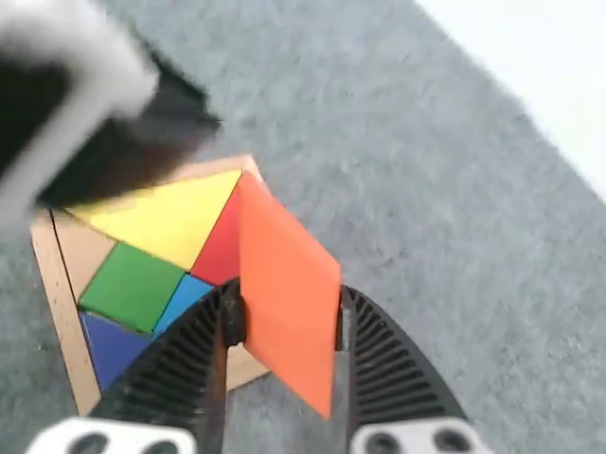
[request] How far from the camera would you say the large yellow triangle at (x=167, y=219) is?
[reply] It's 22.2 centimeters away.
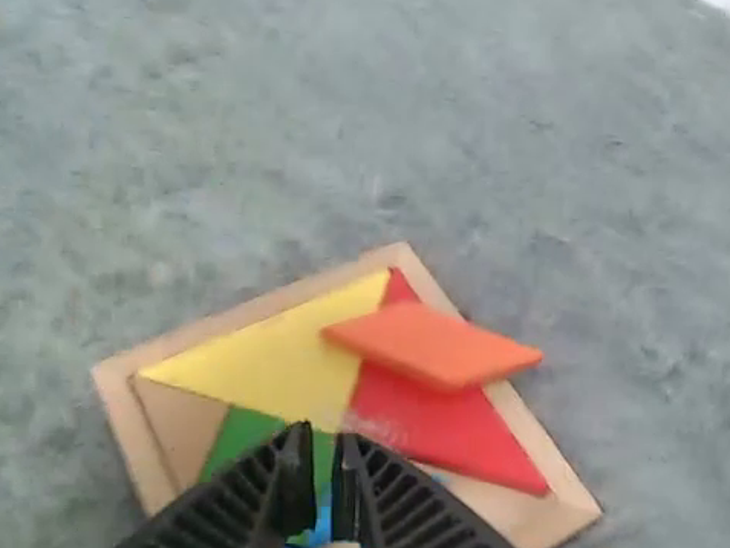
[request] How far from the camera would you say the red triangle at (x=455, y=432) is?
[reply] It's 21.9 centimeters away.
